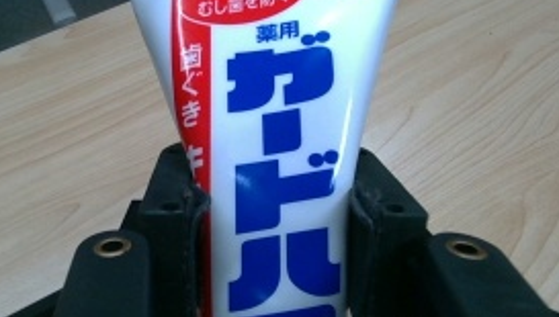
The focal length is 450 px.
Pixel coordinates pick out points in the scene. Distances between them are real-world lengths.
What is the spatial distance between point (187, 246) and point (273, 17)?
1.67 inches

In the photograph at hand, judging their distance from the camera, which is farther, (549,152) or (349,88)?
(549,152)

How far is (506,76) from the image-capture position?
38.3cm

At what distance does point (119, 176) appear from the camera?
0.974 ft

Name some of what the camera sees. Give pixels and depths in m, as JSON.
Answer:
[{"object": "white toothpaste tube", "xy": [277, 111], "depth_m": 0.082}]

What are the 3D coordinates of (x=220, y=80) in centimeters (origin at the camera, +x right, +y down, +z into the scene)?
(-1.1, -1.4, 7.9)

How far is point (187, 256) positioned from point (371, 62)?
48mm

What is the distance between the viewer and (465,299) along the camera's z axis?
0.208ft

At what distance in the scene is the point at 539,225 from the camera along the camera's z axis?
1.019ft

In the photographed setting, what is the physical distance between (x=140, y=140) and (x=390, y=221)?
266 millimetres

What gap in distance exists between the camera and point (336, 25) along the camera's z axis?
0.080m

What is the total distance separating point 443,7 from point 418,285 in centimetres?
40.2

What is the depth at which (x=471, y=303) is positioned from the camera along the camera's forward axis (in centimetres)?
6.3

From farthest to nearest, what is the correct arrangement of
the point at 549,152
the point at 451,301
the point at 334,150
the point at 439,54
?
the point at 439,54
the point at 549,152
the point at 334,150
the point at 451,301

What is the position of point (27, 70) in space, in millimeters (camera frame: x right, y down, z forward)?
(-207, -73, 340)

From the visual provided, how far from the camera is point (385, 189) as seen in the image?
8.8 centimetres

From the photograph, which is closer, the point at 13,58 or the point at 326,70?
the point at 326,70

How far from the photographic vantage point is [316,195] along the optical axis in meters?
0.086
